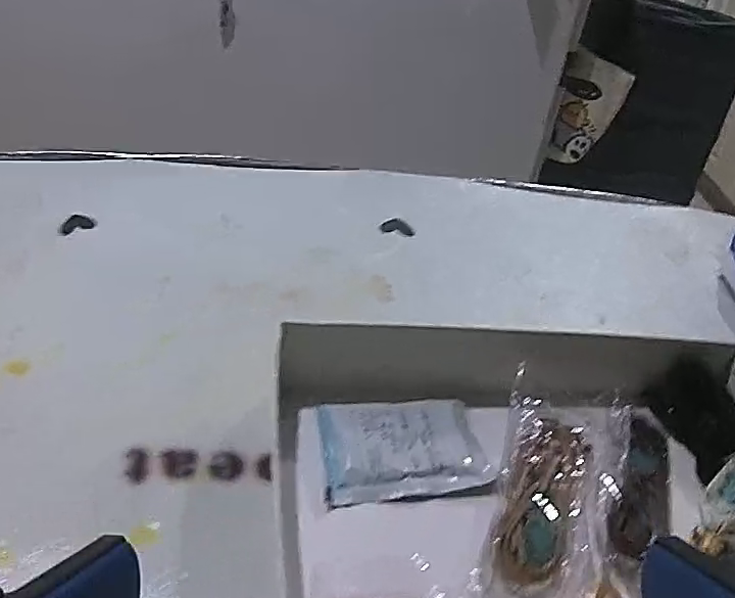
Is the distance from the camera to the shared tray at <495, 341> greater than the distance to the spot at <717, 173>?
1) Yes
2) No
2
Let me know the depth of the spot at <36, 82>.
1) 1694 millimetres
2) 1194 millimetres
2
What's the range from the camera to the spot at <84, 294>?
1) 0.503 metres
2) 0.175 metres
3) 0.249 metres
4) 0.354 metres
1
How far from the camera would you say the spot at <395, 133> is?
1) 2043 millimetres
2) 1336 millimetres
2
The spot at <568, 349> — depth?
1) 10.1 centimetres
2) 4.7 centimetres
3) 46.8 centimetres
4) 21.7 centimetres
3
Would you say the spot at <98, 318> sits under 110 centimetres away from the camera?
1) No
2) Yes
2
